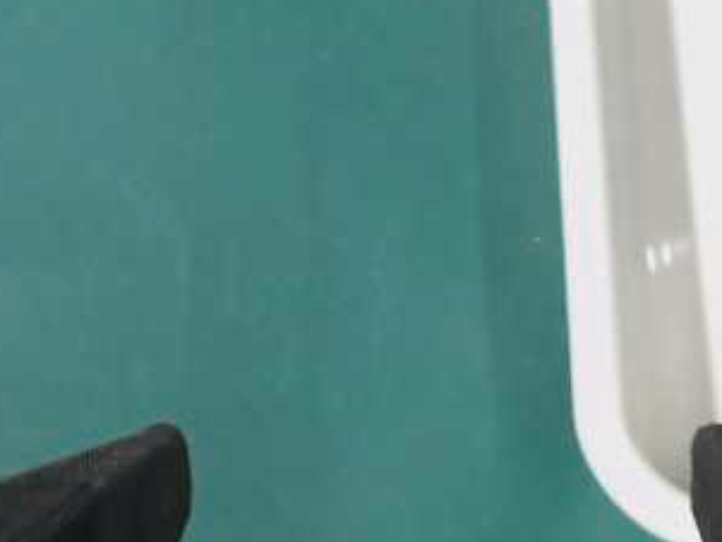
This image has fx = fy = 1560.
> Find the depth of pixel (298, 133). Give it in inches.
15 inches
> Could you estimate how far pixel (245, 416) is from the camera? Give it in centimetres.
35 centimetres
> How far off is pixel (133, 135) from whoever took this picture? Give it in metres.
0.39 metres
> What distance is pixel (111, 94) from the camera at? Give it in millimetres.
394 millimetres
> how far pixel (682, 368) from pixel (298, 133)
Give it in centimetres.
11 centimetres
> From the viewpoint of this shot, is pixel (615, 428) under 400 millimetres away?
yes
